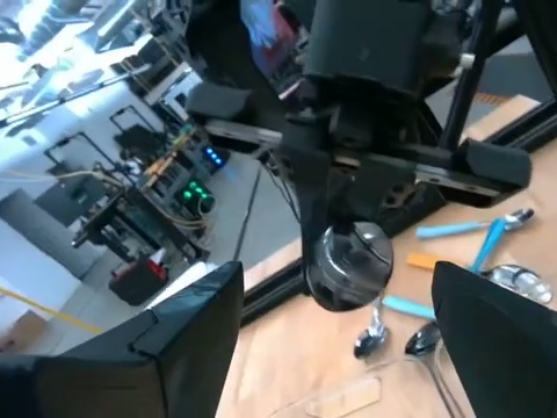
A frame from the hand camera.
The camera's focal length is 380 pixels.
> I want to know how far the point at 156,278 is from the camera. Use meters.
Approximately 3.840 m.
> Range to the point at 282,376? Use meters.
0.514 m or so.
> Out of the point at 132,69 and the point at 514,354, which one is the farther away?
The more distant is the point at 132,69.
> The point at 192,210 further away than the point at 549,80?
Yes.
